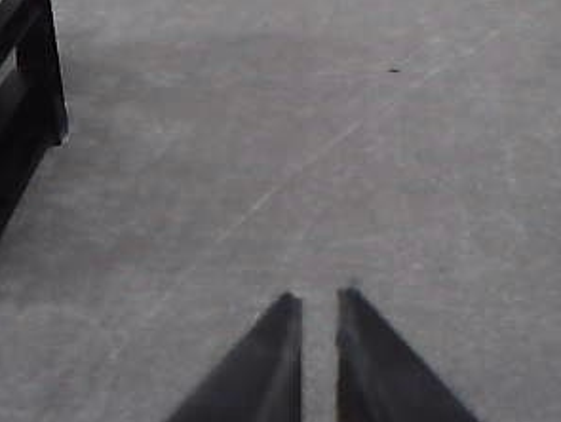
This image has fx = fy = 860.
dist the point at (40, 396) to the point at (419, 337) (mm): 124
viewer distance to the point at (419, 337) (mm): 299
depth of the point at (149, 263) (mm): 327
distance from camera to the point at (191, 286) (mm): 318
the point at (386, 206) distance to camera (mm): 359
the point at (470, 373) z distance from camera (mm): 286
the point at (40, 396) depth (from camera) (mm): 277
